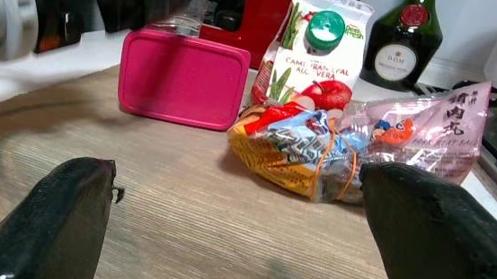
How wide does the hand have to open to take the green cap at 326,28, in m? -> Roughly 0.026 m.
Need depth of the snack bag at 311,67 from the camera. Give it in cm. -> Roughly 28.4 cm.
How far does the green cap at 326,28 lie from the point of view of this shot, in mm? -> Roughly 277 mm.
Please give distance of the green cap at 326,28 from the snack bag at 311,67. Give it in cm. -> Roughly 3.2 cm.
